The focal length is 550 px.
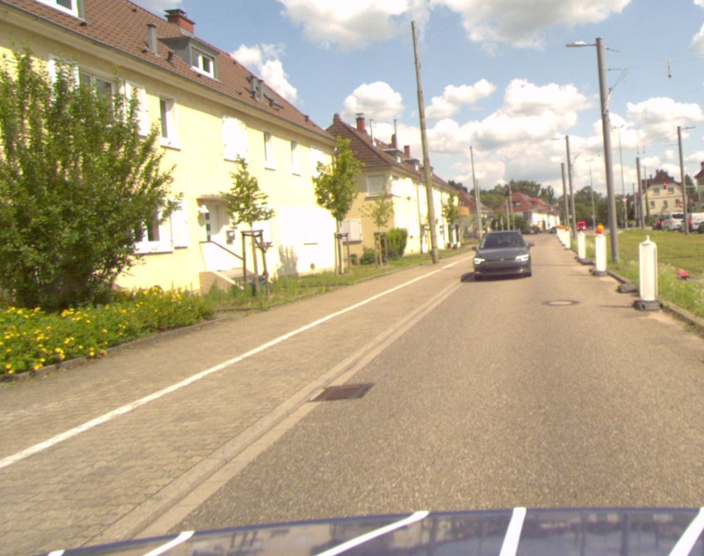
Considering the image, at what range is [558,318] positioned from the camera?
919 centimetres

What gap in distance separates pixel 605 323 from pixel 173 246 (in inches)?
492

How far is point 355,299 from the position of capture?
15.0 meters

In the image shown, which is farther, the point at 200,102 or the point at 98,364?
the point at 200,102

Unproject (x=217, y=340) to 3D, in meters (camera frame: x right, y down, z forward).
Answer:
(-2.06, 1.01, 10.70)

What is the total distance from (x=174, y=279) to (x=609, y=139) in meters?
14.7

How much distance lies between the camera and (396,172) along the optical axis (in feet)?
127

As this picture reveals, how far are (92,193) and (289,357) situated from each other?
3783 mm

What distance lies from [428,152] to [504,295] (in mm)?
15180

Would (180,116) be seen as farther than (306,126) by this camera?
No

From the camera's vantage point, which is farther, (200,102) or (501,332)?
(200,102)

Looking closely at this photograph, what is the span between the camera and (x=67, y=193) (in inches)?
390

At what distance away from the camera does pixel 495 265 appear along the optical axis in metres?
15.8

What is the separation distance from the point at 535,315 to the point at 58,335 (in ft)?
23.1

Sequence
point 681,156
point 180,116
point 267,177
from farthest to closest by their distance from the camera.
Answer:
point 681,156 > point 267,177 > point 180,116

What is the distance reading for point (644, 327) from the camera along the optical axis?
7852mm

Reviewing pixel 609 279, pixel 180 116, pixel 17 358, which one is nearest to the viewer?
pixel 17 358

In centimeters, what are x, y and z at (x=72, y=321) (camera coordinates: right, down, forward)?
(-394, 60, 1017)

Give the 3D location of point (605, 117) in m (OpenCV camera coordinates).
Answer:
(9.21, -5.84, 18.34)

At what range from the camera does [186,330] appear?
11.1 meters

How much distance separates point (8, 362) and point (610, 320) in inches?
321

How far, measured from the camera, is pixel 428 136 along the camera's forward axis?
88.8 feet

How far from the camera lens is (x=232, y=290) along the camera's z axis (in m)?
18.0
